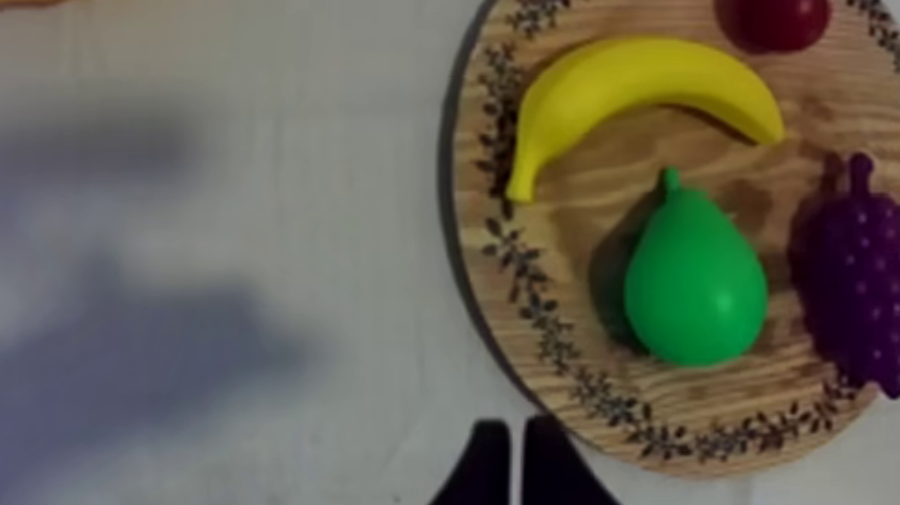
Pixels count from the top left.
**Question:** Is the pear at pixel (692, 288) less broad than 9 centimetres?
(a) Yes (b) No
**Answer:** a

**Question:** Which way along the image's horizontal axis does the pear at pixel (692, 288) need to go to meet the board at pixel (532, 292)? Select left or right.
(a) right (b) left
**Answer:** b

